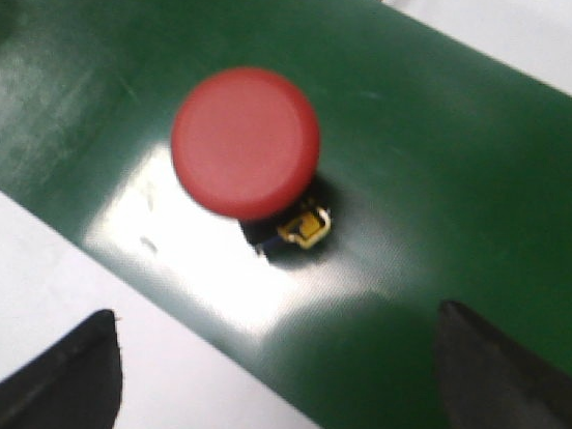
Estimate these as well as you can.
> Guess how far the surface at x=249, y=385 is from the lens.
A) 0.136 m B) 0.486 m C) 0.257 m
C)
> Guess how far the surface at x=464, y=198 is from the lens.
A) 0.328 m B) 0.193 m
B)
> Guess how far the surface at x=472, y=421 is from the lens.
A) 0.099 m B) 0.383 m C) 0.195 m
A)
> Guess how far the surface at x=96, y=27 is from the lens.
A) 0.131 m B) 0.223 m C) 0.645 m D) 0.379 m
B)
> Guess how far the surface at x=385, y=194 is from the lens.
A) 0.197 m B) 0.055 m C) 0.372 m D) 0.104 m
A)
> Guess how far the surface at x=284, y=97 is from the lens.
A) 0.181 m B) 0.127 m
B)
